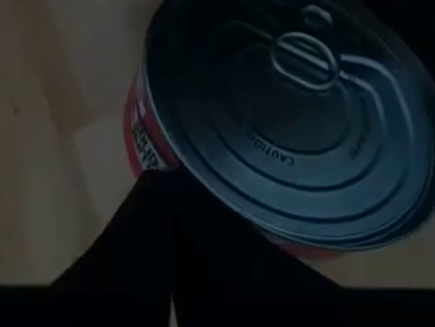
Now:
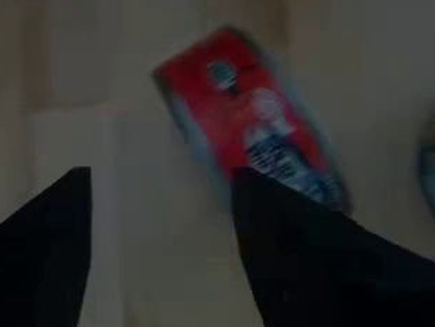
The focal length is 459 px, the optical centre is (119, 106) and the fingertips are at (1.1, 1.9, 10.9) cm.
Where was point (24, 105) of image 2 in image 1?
[55, 126]
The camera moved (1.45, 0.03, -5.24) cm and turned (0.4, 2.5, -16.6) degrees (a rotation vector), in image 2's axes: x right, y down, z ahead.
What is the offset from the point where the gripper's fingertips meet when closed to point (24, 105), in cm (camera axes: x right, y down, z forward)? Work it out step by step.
Match in image 1: (55, 126)
Lens distortion: small
Corrected for the turn = (55, 126) rotated by (-0.4, -2.5, 16.6) degrees = (31, 107)
Shift in x = 31 - 24 = 7 px, too small to triangulate
Depth by eye ≈ 24.4 cm
Right of the camera = (x - centre x) × depth / focal length = (24 - 119) × 24.4 / 459 = -5.1 cm
Down from the camera = (y - centre y) × depth / focal length = (105 - 106) × 24.4 / 459 = -0.1 cm
Offset = (right, down, depth) - fingertips = (-5.1, -0.1, 24.4) - (1.1, 1.9, 10.9) = (-6.2, -2.0, 13.5) cm
Between the fingers? no
